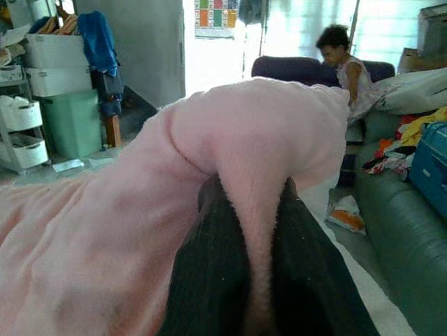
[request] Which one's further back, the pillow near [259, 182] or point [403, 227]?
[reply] That's point [403, 227].
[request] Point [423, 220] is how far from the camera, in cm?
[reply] Roughly 95.9 cm.
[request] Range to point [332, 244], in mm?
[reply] Somewhere near 63 mm.
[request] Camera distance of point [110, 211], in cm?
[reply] 9.9 cm.
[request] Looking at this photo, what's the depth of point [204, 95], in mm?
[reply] It's roughly 105 mm from the lens.
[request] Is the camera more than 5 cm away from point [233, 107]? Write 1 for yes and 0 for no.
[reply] 1
